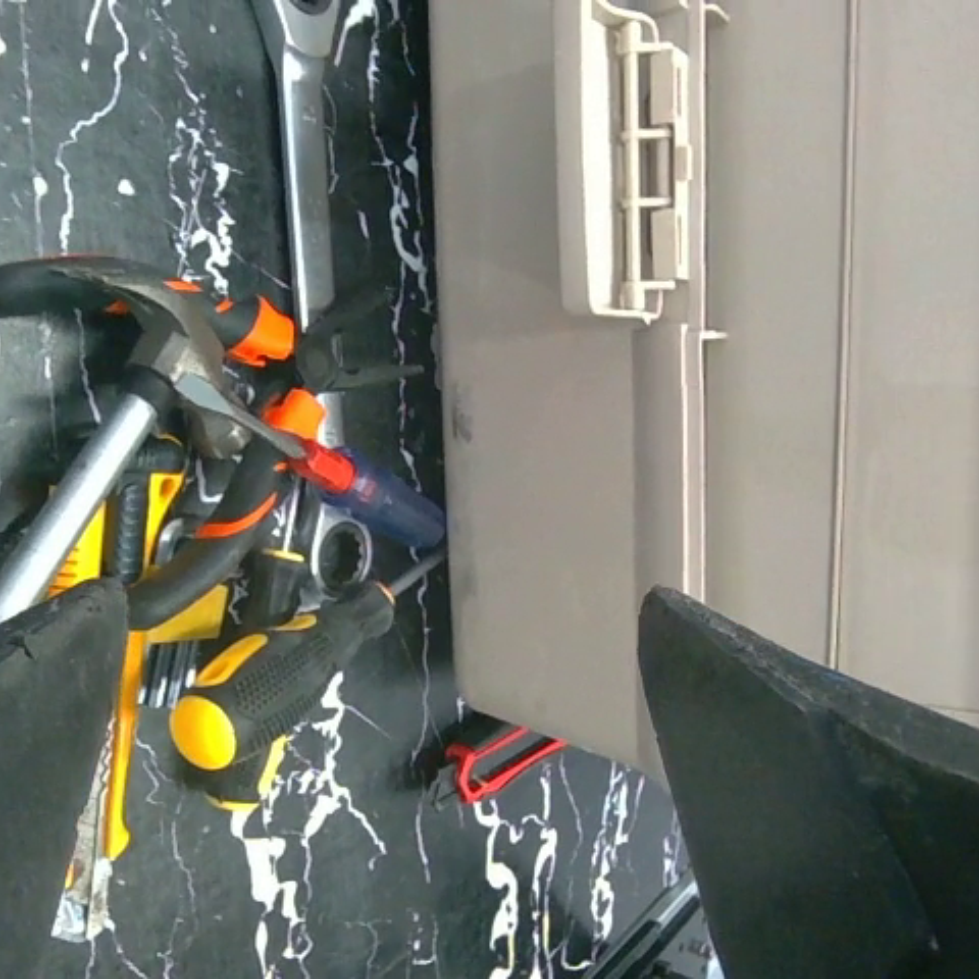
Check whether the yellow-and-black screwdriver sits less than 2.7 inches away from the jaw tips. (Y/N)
N
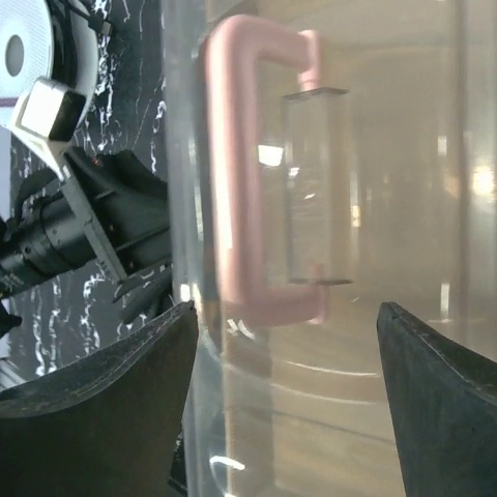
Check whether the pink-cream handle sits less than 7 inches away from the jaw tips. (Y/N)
Y
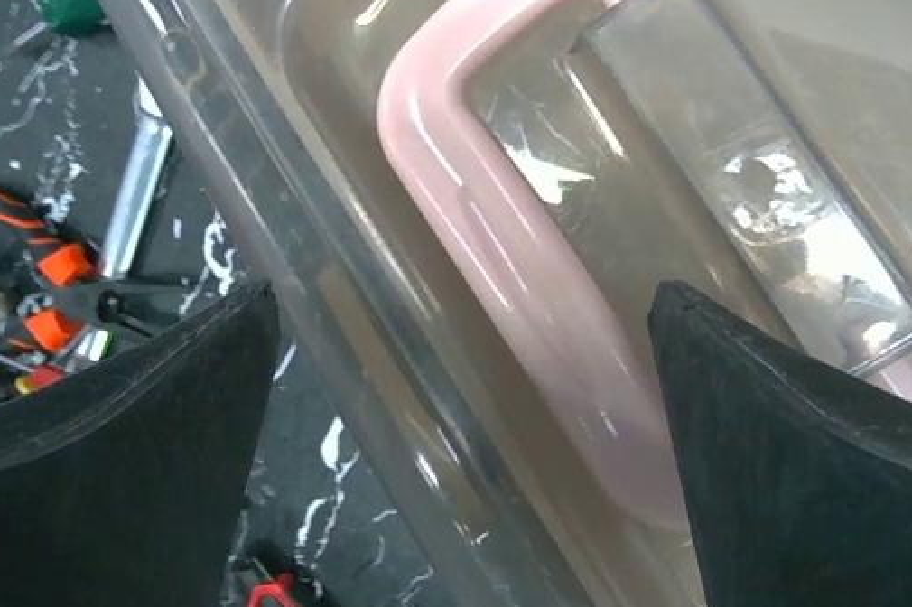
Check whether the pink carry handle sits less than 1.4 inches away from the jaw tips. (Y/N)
Y
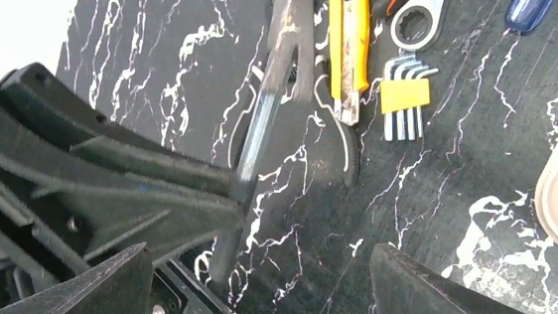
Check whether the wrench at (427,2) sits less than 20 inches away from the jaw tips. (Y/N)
Y
